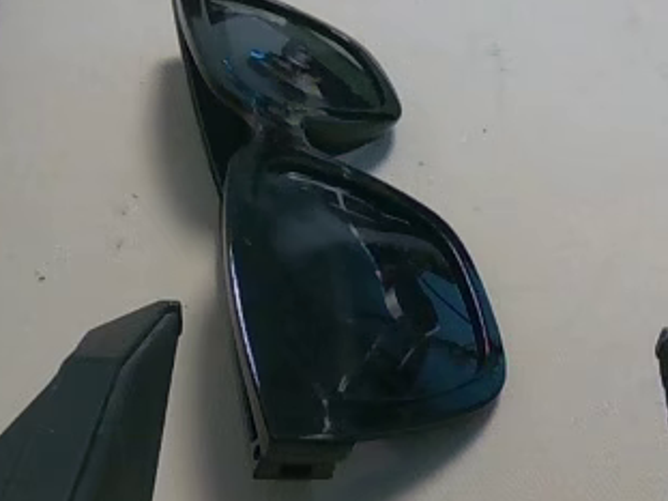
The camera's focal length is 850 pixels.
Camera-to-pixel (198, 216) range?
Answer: 19 cm
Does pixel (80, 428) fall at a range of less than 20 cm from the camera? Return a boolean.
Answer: True
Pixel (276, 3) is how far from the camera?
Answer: 23 cm
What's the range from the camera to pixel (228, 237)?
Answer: 16 cm
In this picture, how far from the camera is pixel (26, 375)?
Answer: 16 cm
